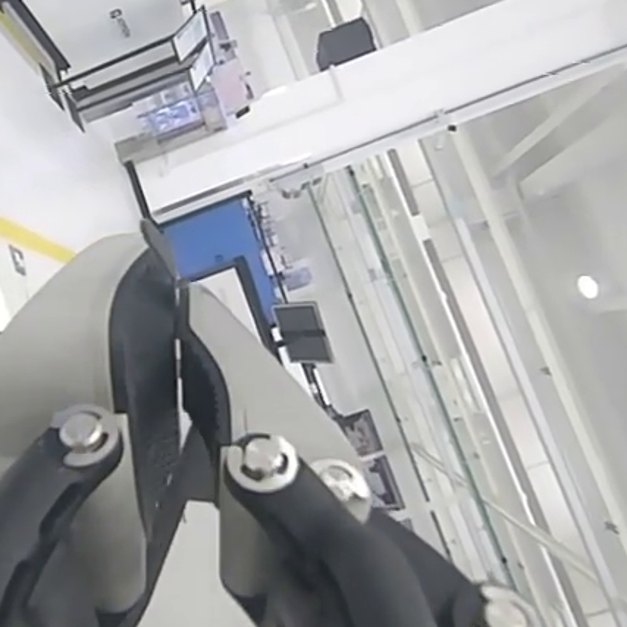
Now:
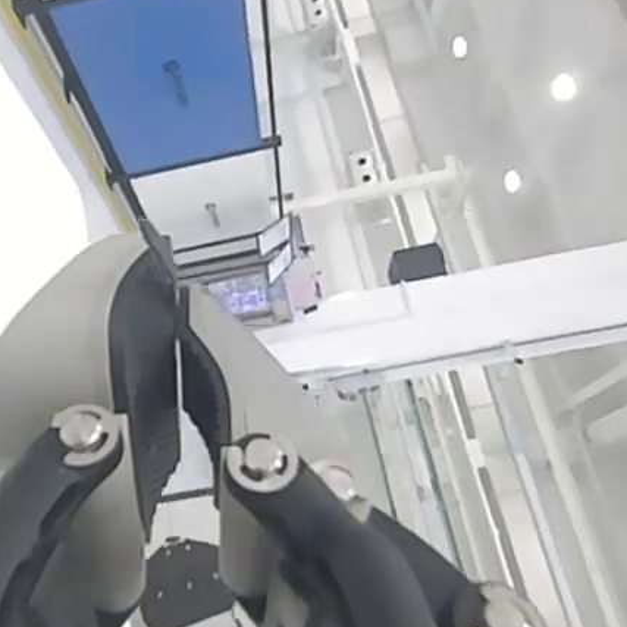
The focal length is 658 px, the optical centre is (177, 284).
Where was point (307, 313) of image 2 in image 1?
[240, 117]
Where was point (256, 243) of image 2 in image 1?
[172, 47]
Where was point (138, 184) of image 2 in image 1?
out of view
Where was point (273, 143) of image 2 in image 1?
out of view
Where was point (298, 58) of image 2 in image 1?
out of view
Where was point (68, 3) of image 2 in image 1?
out of view
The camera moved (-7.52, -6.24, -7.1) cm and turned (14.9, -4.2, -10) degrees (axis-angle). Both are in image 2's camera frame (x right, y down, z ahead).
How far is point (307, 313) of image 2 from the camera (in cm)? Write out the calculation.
Same point in image 1: (240, 117)
Lens distortion: small
Without the rotation = (240, 117) rotated by (-14.9, 4.2, 10) degrees = (300, 307)
Parallax in x = 300 - 307 = -7 px, too small to triangulate
Depth by eye ~ 458.8 cm
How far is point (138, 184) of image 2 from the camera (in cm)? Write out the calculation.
Same point in image 1: out of view, so can't triangulate
Depth by eye ~ 377.2 cm
